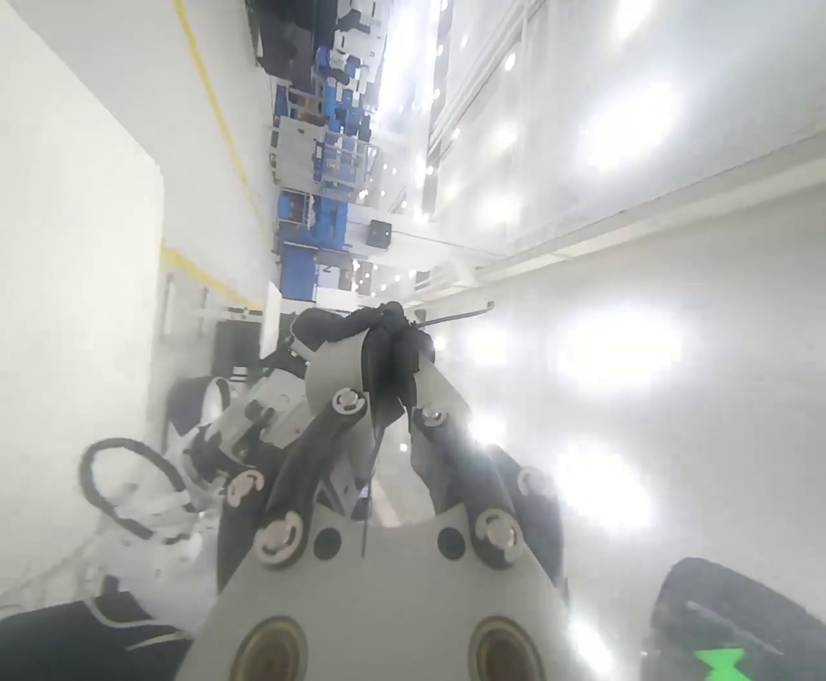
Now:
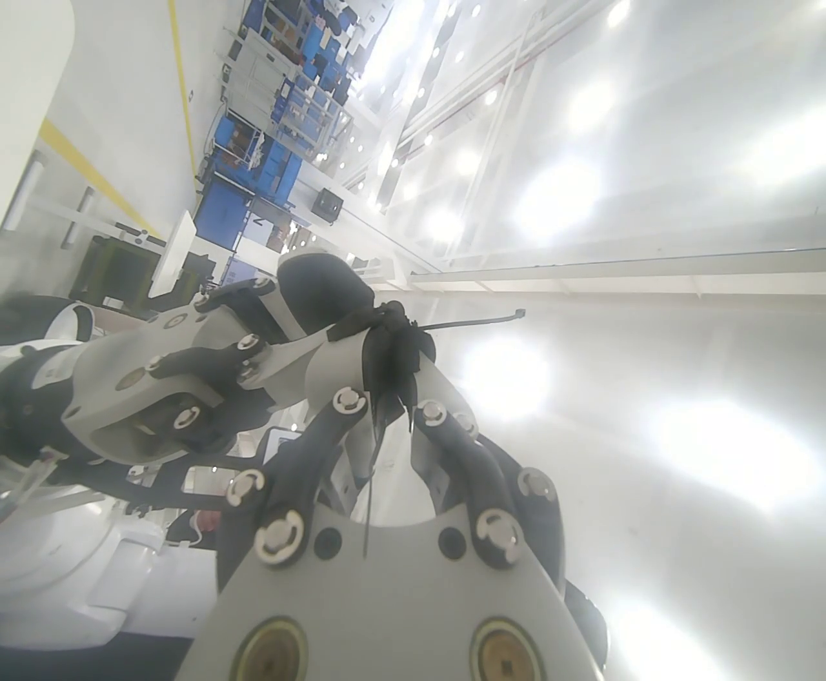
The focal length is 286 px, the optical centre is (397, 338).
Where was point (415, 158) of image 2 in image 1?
[449, 157]
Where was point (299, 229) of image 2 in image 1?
[361, 264]
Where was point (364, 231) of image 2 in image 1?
[418, 245]
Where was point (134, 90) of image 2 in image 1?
[216, 203]
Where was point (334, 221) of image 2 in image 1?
[388, 246]
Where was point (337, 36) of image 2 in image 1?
[347, 85]
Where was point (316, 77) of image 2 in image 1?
[341, 128]
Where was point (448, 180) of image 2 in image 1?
[488, 163]
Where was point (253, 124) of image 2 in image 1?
[302, 191]
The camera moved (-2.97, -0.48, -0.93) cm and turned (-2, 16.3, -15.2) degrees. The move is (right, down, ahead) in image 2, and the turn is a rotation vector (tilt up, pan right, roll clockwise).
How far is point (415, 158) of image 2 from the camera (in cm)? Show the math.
In image 1: (449, 157)
Lens distortion: small
With the camera's turn undone = (449, 157) rotated by (2, -16.3, 15.2) degrees = (415, 158)
Shift in x = 415 - 415 = 0 px, too small to triangulate
Depth by eye ≈ 591.4 cm
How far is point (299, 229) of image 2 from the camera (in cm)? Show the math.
In image 1: (361, 264)
Lens distortion: small
With the camera's turn undone = (361, 264) rotated by (2, -16.3, 15.2) degrees = (298, 229)
Shift in x = 298 - 299 = -1 px, too small to triangulate
Depth by eye ≈ 640.8 cm
